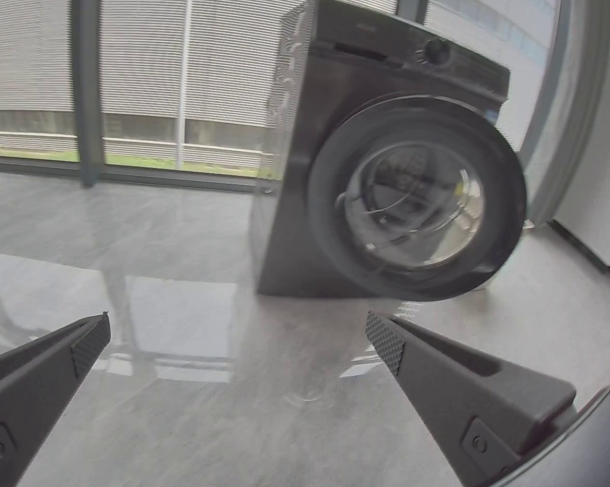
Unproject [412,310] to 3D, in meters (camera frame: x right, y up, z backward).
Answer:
(0.401, -0.255, -1.032)

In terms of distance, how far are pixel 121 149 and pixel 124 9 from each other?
0.709 m

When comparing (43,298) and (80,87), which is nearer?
(43,298)

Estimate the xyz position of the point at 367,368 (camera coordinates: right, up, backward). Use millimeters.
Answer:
(190, -366, -799)

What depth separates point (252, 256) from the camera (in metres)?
1.023

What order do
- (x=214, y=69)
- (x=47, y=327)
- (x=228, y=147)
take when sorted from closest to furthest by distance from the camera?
1. (x=47, y=327)
2. (x=214, y=69)
3. (x=228, y=147)

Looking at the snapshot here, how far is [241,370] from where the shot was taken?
684 mm

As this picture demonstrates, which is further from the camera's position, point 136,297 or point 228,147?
point 228,147

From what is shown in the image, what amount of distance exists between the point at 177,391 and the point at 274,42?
1.342 metres

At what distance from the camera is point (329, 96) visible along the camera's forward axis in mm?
513

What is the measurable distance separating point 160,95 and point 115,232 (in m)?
0.685

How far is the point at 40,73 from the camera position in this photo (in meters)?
0.713

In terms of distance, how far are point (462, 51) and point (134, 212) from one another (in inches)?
49.98

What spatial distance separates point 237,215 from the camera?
3.977 feet

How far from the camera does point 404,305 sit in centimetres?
103.7

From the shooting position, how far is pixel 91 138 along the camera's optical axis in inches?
36.81

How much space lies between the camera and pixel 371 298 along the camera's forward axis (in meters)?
1.023

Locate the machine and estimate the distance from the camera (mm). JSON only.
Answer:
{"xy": [318, 93], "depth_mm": 504}
